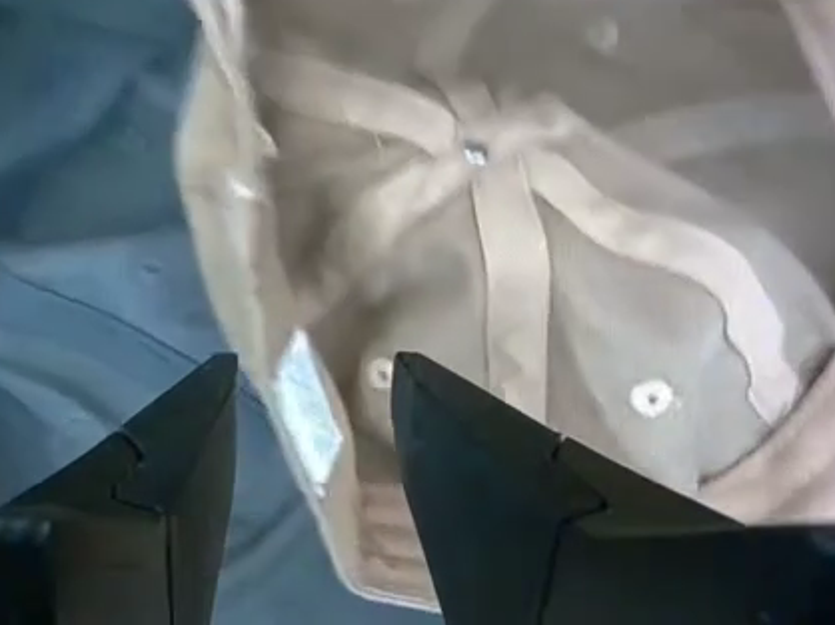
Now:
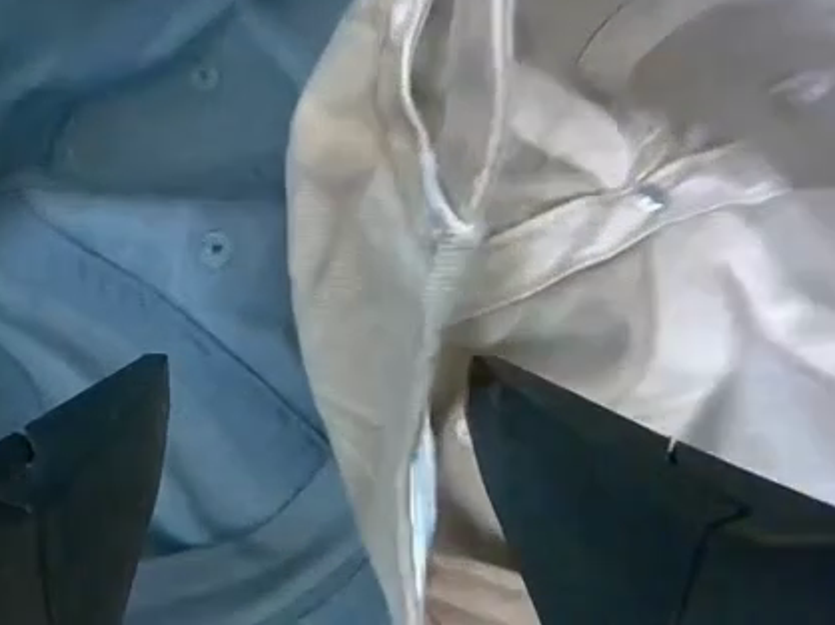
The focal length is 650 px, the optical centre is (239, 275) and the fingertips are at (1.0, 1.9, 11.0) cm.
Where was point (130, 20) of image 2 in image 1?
[51, 105]
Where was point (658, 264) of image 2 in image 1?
[481, 201]
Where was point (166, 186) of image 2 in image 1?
[103, 229]
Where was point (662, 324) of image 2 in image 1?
[491, 248]
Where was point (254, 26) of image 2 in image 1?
[151, 89]
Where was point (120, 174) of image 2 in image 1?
[69, 227]
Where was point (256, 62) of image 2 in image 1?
[154, 114]
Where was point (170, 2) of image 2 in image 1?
[75, 82]
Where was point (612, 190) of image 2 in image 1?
[438, 151]
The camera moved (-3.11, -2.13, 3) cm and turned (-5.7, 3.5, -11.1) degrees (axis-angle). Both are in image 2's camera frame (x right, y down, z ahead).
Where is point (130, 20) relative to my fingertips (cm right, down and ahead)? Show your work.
Match in image 1: (51, 105)
Lens distortion: small
Without the rotation = (51, 105) rotated by (5.7, -3.5, 11.1) degrees = (45, -9)
Shift in x = 45 − 130 = -85 px
Pixels from centre = 45 − 239 = -194 px
Depth = (focal length × move right − pixels from centre × move ahead) / shift = (650 × (-3.11) − (-194) × 3) / (-85) = (-2021.5 − (-582)) / (-85) = -1439.5 / (-85) = 16.9 cm
Right of the camera = (x − centre x) × depth / focal length = (130 − 239) × 16.9 / 650 = -2.8 cm
Down from the camera = (y − centre y) × depth / focal length = (20 − 275) × 16.9 / 650 = -6.6 cm
From the fingertips = (right, down, depth) − fingertips = (-2.8, -6.6, 16.9) − (1.0, 1.9, 11.0) = (-3.8, -8.5, 5.9) cm
Between the fingers? no
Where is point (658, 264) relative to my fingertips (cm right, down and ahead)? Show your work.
Match in image 1: (481, 201)
Lens distortion: small
Without the rotation = (481, 201) rotated by (5.7, -3.5, 11.1) degrees = (455, 181)
Shift in x = 455 − 658 = -203 px
Pixels from centre = 455 − 239 = 216 px
Depth = (focal length × move right − pixels from centre × move ahead) / shift = (650 × (-3.11) − 216 × 3) / (-203) = (-2021.5 − 648) / (-203) = -2669.5 / (-203) = 13.2 cm
Right of the camera = (x − centre x) × depth / focal length = (658 − 239) × 13.2 / 650 = 8.5 cm
Down from the camera = (y − centre y) × depth / focal length = (264 − 275) × 13.2 / 650 = -0.2 cm
From the fingertips = (right, down, depth) − fingertips = (8.5, -0.2, 13.2) − (1.0, 1.9, 11.0) = (7.5, -2.1, 2.2) cm
Between the fingers? no
